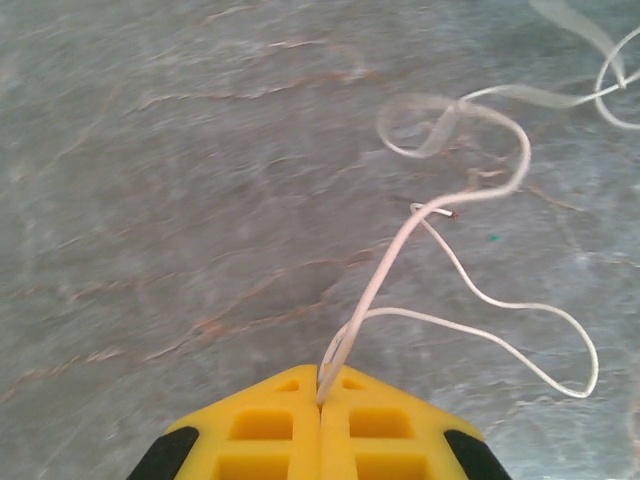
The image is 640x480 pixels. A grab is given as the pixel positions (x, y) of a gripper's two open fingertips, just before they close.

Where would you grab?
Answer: [[334, 281], [393, 324]]

